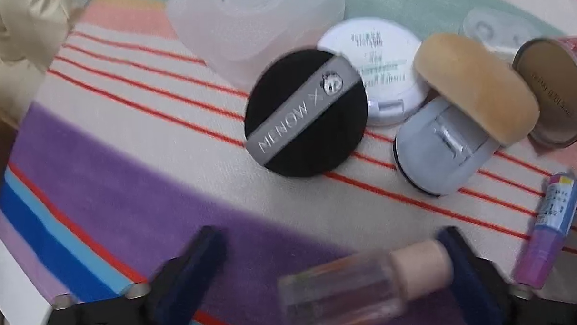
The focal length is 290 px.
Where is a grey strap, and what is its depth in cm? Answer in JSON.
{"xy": [335, 77], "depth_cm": 10.7}
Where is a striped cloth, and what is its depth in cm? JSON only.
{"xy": [129, 154], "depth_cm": 12.7}
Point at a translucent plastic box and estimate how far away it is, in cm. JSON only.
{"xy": [267, 2], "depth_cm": 13.0}
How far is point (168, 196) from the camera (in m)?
0.120
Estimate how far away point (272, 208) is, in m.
0.119
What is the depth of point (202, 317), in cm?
10.2
